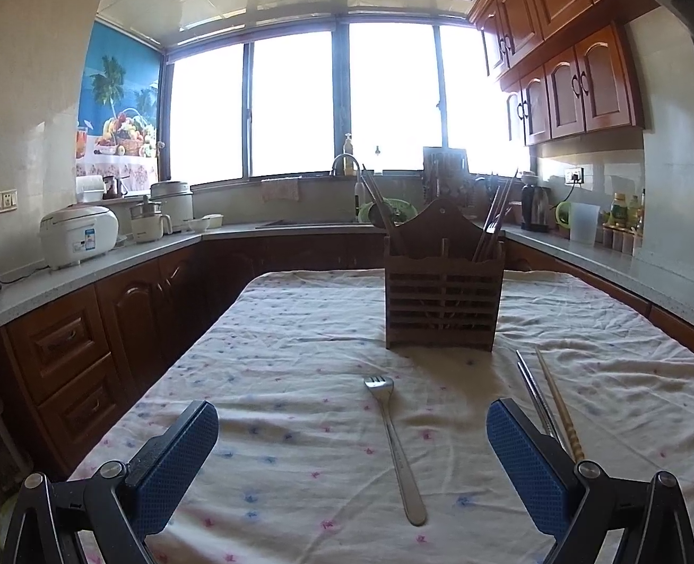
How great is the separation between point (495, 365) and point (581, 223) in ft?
3.285

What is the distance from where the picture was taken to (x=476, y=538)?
14.0 centimetres

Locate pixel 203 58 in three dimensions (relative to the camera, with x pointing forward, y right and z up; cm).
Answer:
(186.9, -106.9, 170.6)

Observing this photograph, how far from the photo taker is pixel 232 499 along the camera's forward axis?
6.92 inches

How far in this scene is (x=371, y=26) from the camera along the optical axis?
5.806 feet

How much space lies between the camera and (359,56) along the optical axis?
72.53 inches

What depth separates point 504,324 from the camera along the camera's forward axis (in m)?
0.460

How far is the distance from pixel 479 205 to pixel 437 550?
1.796m

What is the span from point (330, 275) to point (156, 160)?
2.026 m

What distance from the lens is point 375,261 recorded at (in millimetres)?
1433

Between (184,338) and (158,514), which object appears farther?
(184,338)

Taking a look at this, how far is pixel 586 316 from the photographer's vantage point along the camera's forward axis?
18.33 inches

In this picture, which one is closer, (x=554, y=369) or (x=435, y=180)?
(x=554, y=369)

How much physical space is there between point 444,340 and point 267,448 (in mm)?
253

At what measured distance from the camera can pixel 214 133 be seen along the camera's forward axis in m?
2.029

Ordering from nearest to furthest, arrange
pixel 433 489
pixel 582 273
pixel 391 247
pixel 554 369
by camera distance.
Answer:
pixel 433 489, pixel 554 369, pixel 391 247, pixel 582 273

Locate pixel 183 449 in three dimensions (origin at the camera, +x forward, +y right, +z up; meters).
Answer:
(0.077, -0.048, -0.047)

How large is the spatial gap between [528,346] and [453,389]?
6.20 inches

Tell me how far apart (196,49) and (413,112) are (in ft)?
5.514

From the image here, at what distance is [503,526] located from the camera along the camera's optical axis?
0.145 metres

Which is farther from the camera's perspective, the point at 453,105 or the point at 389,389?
the point at 453,105

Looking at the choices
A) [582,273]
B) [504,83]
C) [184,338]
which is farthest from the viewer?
[504,83]

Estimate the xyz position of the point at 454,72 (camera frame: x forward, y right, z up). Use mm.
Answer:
(1810, 722, 1440)
